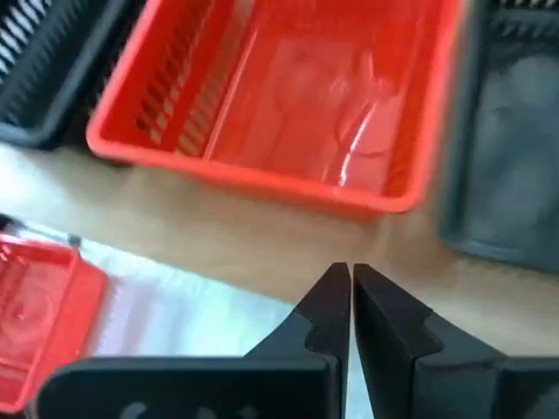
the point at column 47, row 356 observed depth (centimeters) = 30.0
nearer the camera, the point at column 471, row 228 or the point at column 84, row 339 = point at column 471, row 228
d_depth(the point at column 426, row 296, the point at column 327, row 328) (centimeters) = 8.1
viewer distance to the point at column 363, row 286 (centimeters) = 8.6
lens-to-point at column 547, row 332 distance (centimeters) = 13.4
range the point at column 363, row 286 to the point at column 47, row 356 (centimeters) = 30.4
